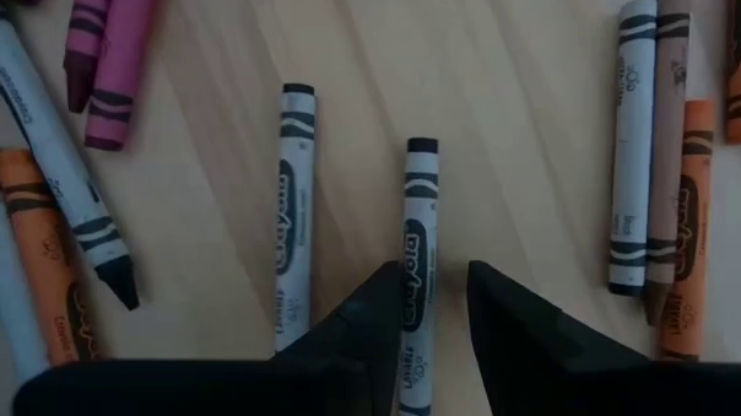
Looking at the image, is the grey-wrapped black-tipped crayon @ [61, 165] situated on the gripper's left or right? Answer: left
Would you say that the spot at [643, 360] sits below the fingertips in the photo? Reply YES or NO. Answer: YES
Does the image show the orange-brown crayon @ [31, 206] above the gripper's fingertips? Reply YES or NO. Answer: YES
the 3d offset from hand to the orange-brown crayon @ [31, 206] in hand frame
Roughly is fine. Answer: 96 mm to the left, 24 mm up, 9 mm back
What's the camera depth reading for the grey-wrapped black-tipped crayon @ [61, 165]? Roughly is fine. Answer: roughly 93 mm
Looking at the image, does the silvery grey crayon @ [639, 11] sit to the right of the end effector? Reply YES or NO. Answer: YES
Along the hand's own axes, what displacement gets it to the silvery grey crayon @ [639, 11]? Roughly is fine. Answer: 53 mm to the right, 68 mm up, 19 mm forward
